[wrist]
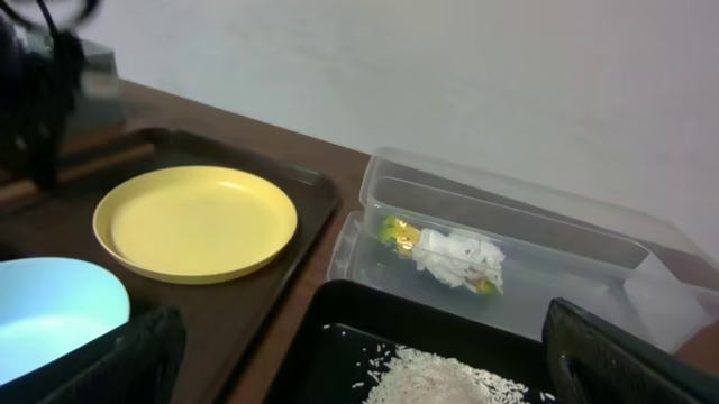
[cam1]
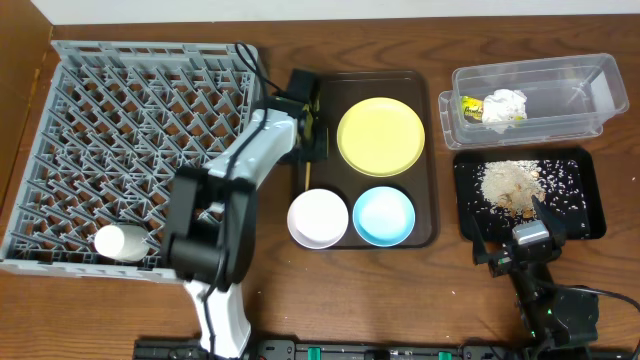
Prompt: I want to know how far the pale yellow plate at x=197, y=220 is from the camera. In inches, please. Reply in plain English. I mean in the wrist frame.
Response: About 14.9 in from the camera.

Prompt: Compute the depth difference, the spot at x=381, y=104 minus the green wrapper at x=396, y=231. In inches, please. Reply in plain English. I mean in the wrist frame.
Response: 8.3 in behind.

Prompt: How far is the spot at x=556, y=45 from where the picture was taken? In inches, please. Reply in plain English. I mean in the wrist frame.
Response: 19.2 in or so.

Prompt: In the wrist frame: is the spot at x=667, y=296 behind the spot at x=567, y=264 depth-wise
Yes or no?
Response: no

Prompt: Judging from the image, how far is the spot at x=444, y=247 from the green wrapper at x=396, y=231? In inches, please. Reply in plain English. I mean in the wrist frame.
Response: The distance is about 2.0 in.

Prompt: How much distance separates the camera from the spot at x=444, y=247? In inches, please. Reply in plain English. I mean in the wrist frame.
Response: I'd estimate 14.3 in.

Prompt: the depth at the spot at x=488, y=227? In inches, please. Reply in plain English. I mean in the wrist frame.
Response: Looks like 16.2 in.

